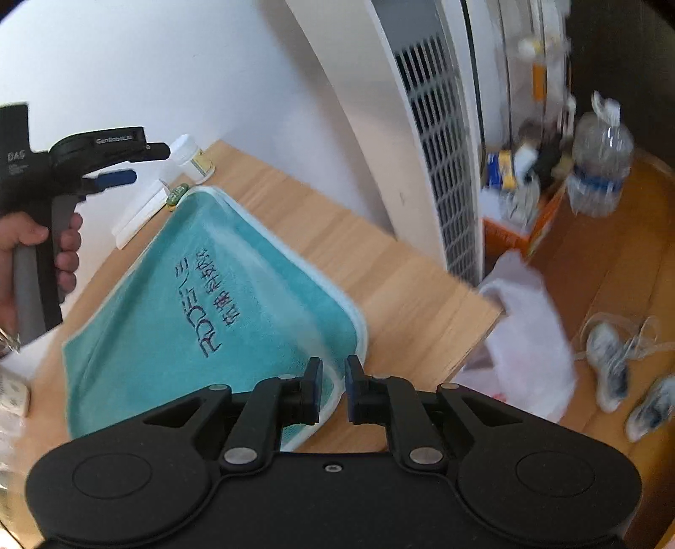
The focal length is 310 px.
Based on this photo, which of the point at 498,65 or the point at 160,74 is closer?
the point at 160,74

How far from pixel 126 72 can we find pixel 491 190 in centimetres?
95.5

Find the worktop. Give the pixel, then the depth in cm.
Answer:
(405, 296), 20.5 cm

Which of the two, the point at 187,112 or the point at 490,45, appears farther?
the point at 490,45

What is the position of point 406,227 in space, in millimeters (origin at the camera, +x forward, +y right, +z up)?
(622, 135, 135)

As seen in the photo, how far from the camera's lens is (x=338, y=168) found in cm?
64.9

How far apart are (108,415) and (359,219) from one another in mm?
312

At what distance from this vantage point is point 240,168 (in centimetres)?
37.4

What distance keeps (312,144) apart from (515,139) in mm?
941

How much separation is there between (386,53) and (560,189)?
798mm

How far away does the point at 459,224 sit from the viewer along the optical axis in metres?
0.554

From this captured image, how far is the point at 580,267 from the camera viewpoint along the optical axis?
2.640 ft

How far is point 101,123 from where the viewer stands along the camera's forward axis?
320 mm

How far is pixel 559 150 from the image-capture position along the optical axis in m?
0.839

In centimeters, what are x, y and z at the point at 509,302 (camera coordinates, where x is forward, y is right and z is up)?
(58.6, 35.2, -1.6)

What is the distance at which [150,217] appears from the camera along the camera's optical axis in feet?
1.378

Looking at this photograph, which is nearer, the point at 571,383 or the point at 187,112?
the point at 187,112

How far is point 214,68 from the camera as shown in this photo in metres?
0.380
